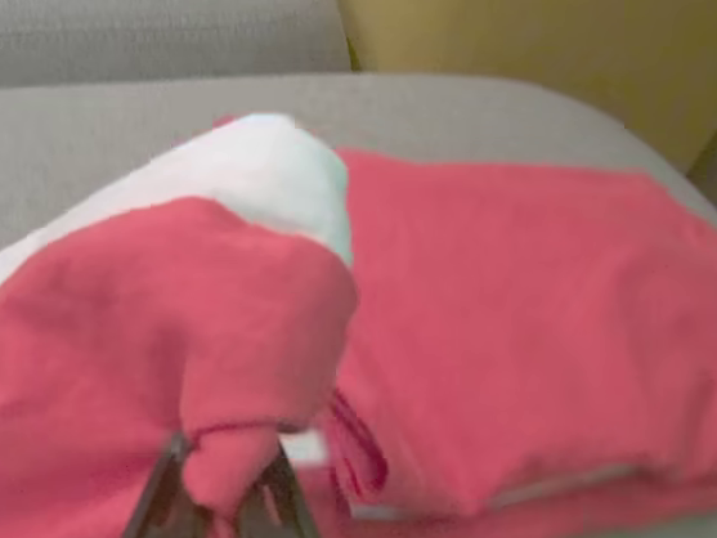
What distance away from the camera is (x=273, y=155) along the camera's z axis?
109 mm

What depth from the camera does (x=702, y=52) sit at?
56.9 cm

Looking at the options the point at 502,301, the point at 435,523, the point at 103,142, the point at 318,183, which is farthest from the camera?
the point at 103,142

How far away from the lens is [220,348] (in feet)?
0.297

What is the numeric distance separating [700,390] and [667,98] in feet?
1.455

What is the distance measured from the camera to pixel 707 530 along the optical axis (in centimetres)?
20.4

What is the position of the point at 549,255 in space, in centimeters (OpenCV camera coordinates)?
(6.0, -0.3, 22.7)

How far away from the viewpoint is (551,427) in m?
0.177

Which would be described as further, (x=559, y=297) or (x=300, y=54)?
(x=300, y=54)

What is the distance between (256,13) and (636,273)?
0.365 metres

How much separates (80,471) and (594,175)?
257 millimetres

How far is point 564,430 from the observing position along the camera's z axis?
0.177 m

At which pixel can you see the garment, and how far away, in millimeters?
(110, 421), 100 millimeters

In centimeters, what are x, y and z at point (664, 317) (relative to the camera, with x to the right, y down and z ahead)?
(9.2, 1.6, 21.9)

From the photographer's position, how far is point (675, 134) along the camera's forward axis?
0.622 metres

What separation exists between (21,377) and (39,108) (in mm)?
242

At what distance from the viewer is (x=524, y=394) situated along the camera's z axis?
0.601 ft

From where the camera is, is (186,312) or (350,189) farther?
(350,189)
